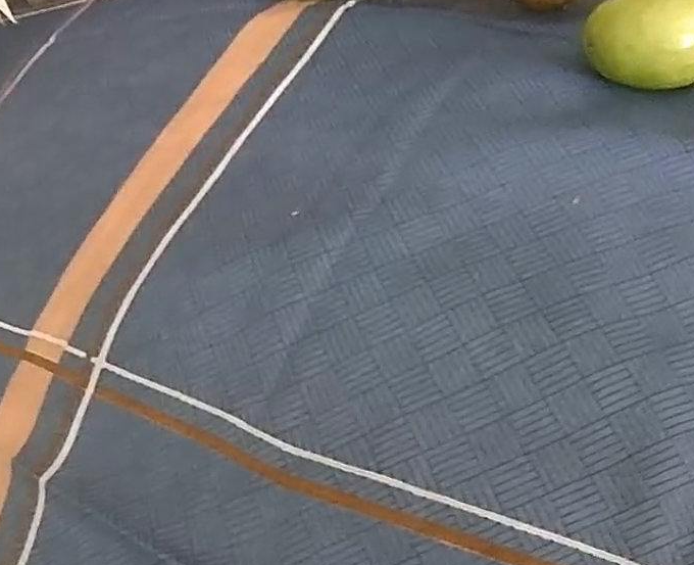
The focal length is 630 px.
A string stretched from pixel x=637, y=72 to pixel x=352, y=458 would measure 14.6 centimeters.
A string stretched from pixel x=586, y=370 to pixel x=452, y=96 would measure 11.0 centimeters.
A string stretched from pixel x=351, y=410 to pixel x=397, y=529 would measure 3.3 centimeters.
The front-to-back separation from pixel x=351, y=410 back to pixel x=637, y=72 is 2.4 centimeters.
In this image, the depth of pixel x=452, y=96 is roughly 20.8 centimeters.
